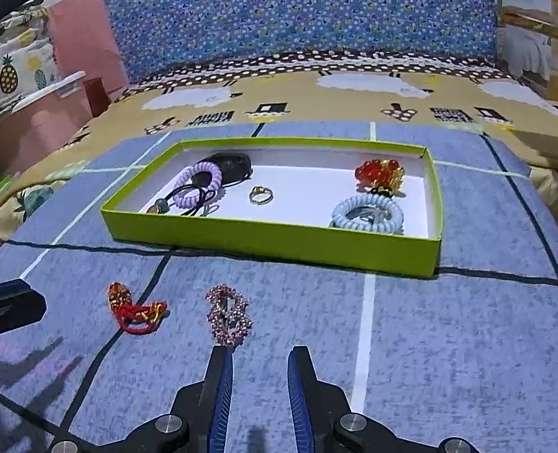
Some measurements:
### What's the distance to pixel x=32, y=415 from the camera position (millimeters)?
Approximately 148 mm

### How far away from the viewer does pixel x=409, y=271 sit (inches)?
Approximately 8.5 in

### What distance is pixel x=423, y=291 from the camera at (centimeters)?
Approximately 20.6 cm

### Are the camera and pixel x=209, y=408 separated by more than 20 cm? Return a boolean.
False

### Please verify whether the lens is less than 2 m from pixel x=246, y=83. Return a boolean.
True

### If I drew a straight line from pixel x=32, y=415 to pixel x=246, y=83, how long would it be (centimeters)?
Approximately 106.1 cm

